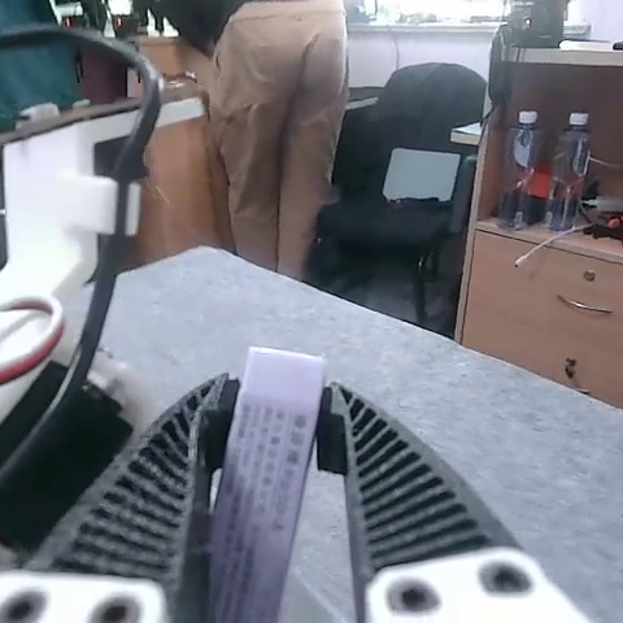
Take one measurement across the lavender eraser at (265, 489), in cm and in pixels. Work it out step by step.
Real size ≈ 1.7 cm
Edge pixels: (220, 480), (303, 497)
Size in the image = √((303 − 220)² + (497 − 480)²) = 85 px
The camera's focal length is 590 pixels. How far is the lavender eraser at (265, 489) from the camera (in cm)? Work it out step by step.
Distance from the camera = focal length × real size / size in the image = 590 × 1.7 / 85 = 11.8 cm
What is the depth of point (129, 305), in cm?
52.9
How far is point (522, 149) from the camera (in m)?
1.190
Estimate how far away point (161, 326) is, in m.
0.500
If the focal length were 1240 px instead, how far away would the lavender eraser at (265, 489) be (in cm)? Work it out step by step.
Distance from the camera = focal length × real size / size in the image = 1240 × 1.7 / 85 = 24.8 cm
